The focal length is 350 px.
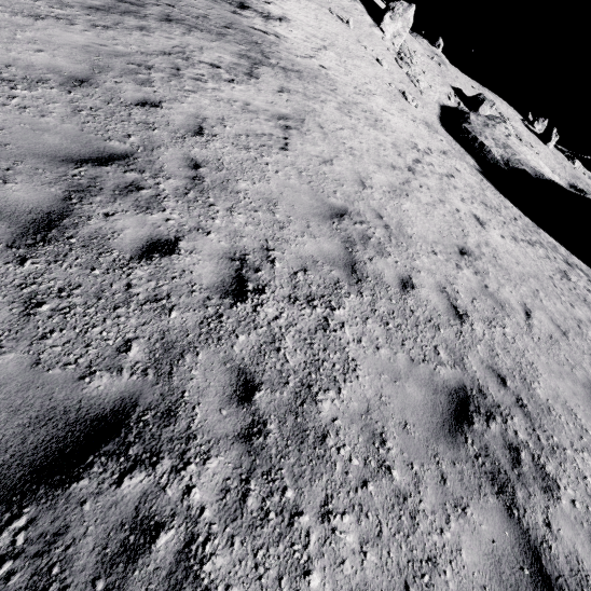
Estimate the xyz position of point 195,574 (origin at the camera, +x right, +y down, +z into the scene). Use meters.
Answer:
(-0.61, 1.70, 2.02)

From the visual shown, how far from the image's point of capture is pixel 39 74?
5658 mm

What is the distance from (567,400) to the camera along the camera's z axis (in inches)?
228

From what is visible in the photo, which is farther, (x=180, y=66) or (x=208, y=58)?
(x=208, y=58)

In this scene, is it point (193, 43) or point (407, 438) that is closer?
point (407, 438)

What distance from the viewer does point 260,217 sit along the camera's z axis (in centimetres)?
547

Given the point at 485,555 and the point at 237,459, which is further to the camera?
the point at 485,555

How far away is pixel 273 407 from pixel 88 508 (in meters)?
1.55

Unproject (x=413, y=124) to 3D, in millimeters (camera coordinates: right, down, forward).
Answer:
(7455, -10849, 22738)

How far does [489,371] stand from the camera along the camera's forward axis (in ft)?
17.3

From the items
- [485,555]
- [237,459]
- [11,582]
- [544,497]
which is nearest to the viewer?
[11,582]

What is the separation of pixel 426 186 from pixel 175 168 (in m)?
9.57

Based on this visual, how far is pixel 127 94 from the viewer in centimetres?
642

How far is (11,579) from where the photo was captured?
5.54ft

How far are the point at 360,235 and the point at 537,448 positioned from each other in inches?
165

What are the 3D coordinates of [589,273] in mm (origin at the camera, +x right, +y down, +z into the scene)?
(19134, -1393, 23531)

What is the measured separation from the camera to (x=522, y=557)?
3.12 metres

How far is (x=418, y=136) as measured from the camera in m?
20.7

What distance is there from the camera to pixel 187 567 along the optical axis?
6.64 ft

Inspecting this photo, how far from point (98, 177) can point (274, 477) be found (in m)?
4.26

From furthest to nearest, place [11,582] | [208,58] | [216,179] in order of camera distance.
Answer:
[208,58]
[216,179]
[11,582]

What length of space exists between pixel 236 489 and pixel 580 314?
12323 mm

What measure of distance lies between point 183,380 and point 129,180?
319 cm
